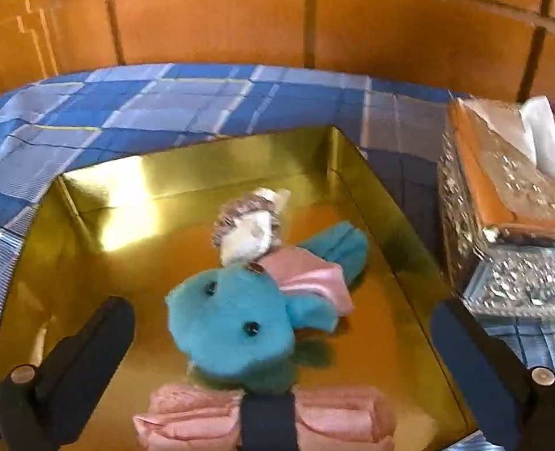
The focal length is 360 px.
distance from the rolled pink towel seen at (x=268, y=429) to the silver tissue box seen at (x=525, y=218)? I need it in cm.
Best guess: 17.4 cm.

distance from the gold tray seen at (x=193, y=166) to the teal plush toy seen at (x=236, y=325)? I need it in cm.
Best guess: 18.4 cm.

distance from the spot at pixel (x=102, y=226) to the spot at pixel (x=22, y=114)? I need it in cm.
Best guess: 40.4 cm.

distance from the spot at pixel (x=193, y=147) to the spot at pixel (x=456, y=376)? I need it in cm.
Best guess: 27.8 cm.

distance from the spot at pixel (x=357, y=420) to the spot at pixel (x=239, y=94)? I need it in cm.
Best guess: 44.4 cm.

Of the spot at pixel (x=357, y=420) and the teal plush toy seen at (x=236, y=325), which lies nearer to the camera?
The spot at pixel (x=357, y=420).

